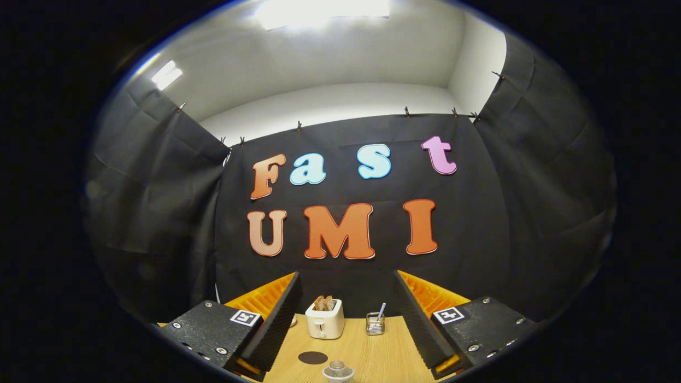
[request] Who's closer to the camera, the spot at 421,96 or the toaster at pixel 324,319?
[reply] the toaster at pixel 324,319
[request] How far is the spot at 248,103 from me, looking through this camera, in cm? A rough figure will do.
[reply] 229 cm
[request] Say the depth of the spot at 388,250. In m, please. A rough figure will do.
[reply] 0.73 m
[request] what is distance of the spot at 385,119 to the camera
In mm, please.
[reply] 1073 mm
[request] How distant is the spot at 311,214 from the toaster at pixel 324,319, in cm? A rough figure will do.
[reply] 56 cm
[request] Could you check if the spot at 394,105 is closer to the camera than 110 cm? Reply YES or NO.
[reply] NO
